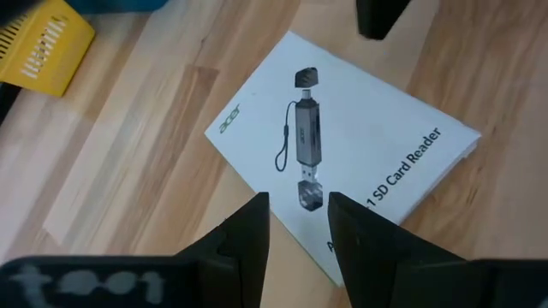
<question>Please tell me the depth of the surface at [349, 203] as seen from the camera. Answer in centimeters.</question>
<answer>9.3 centimeters</answer>
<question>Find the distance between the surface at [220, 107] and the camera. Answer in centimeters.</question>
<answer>20.0 centimeters</answer>
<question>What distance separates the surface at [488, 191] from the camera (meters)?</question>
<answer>0.116 meters</answer>
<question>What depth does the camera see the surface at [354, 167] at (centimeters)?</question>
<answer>13.5 centimeters</answer>
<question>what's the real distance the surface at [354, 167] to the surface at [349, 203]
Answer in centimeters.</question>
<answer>4.5 centimeters</answer>
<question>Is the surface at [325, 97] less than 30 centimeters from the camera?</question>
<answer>yes</answer>
